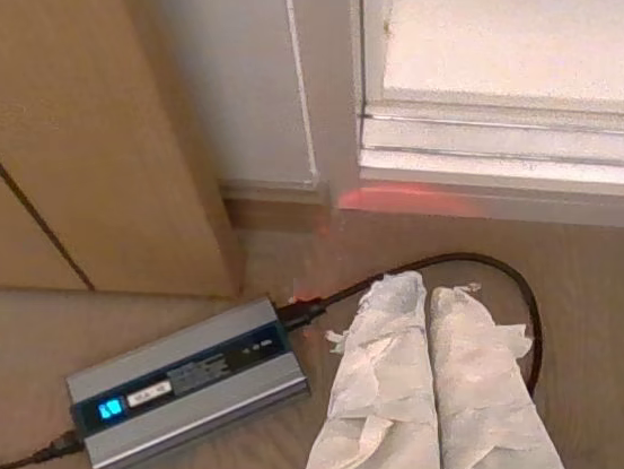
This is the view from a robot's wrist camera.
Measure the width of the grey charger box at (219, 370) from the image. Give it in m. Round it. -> About 0.11 meters.
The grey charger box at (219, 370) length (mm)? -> It's about 227 millimeters long.
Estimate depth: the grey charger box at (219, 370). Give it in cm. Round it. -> Roughly 75 centimeters from the viewpoint.
